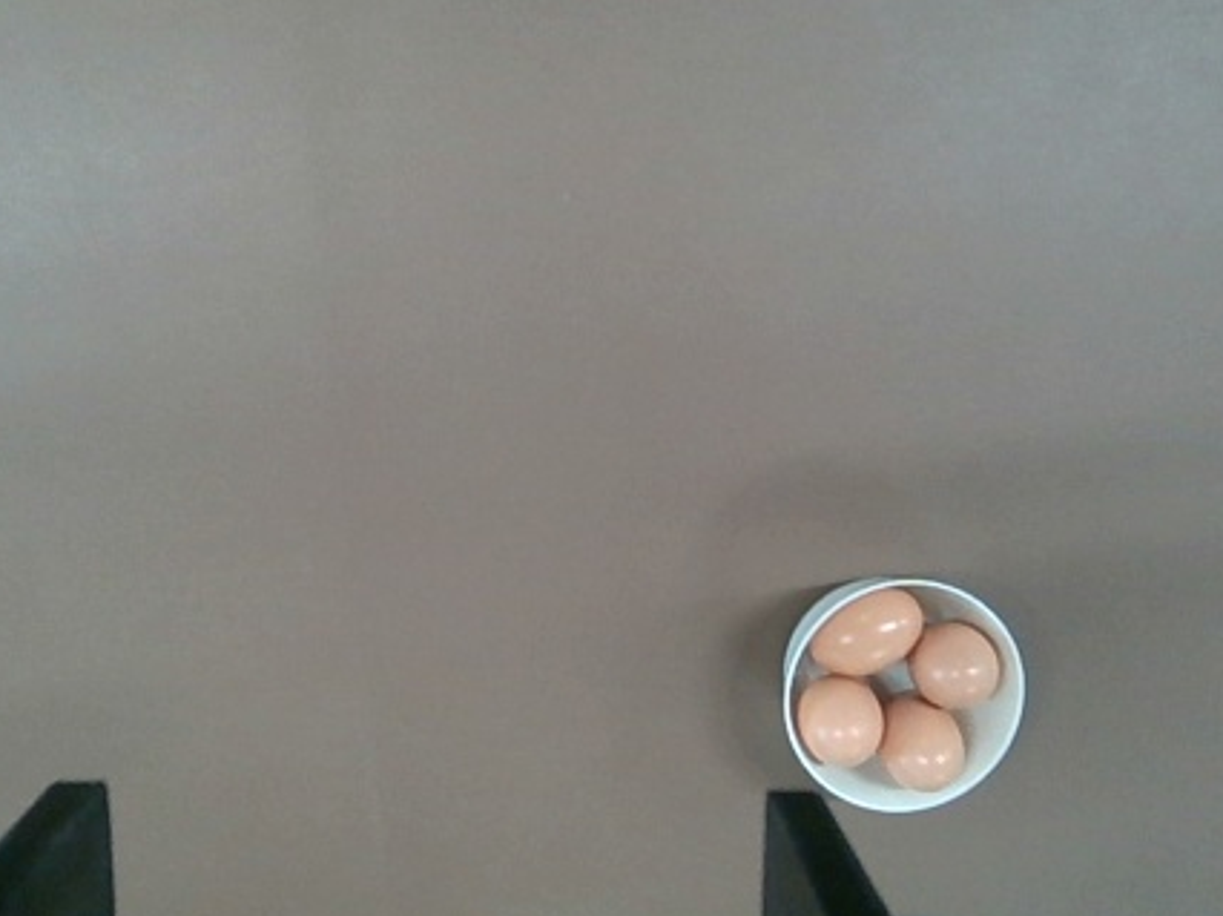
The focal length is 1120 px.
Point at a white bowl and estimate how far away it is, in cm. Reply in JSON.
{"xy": [989, 722], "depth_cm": 55.0}
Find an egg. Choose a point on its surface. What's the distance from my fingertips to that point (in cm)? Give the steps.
Where the fingertips would meet: pixel (447, 814), depth ≈ 16.4 cm
Egg: pixel (836, 713), depth ≈ 53.2 cm
Ahead = object depth − fingertip depth = 53.2 − 16.4 = 36.8 cm
Right of the fingertips ≈ 16.2 cm
Down from the fingertips ≈ 8.6 cm
Straight-line distance = √(ahead² + right² + down²) = √(36.8² + 16.2² + 8.6²) = 41.1 cm
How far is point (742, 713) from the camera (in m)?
0.581
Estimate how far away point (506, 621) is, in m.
0.573
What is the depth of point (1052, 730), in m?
0.585
